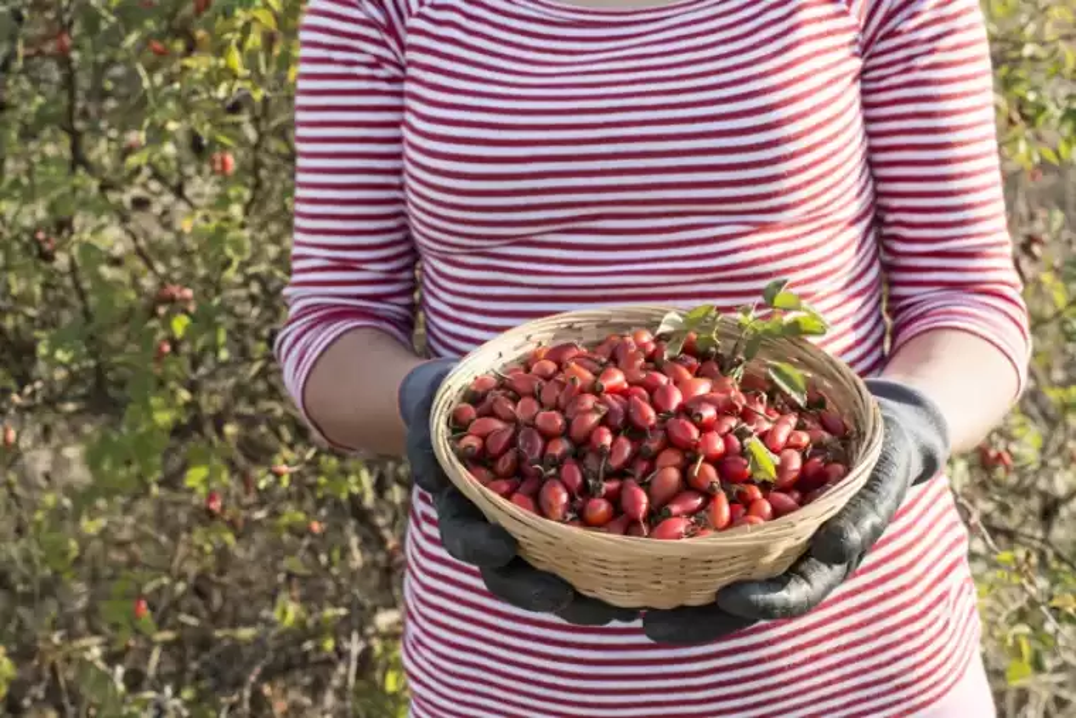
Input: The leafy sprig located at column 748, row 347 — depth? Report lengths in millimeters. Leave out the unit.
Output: 1193
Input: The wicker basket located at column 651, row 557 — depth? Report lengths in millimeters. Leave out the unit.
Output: 1058
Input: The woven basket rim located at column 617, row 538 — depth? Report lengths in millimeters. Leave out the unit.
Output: 1053
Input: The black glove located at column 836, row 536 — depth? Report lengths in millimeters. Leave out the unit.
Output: 1091
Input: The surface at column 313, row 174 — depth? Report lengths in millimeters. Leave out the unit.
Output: 1299
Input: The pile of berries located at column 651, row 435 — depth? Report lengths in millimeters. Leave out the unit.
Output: 1141
